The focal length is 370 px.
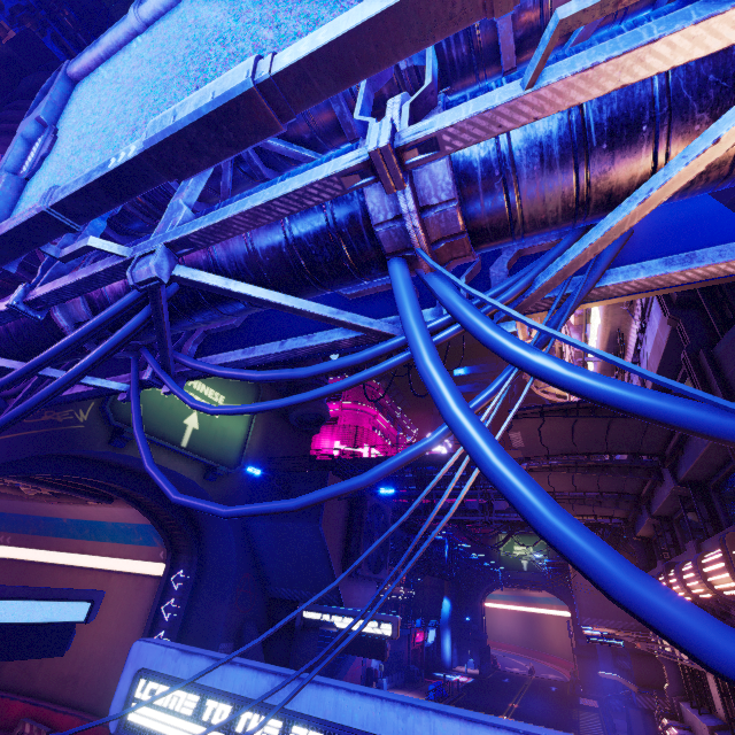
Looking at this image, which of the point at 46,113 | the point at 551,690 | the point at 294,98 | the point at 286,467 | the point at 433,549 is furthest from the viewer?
the point at 551,690

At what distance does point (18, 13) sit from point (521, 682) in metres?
84.1

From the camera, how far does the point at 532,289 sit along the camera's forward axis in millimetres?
3352

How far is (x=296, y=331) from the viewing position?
574 cm

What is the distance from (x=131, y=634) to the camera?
67.8 feet

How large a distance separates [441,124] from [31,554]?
3577cm

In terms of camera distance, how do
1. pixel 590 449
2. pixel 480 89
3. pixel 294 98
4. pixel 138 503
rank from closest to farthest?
pixel 294 98, pixel 480 89, pixel 590 449, pixel 138 503

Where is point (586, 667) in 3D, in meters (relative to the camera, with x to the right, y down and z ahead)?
(28.80, 39.53, 48.38)

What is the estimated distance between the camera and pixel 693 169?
2.31 metres

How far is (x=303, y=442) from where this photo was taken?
2650 centimetres

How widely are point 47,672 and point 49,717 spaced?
8.70ft

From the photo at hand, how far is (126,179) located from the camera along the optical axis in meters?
2.78

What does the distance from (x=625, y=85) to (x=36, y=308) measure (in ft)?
20.8

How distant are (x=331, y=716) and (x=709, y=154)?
5325 millimetres

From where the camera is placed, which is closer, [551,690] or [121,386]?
[121,386]

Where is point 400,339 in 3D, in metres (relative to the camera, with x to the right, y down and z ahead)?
(0.34, -0.29, 3.84)

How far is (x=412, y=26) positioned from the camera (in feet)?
6.16

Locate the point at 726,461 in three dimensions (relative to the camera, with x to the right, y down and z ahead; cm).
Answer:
(877, 229, 898)

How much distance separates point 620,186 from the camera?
110 inches

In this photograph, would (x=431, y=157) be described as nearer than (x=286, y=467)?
Yes

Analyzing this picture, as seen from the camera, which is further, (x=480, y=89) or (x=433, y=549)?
(x=433, y=549)

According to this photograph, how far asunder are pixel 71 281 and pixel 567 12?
502cm

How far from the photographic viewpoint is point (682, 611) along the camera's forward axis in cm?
154
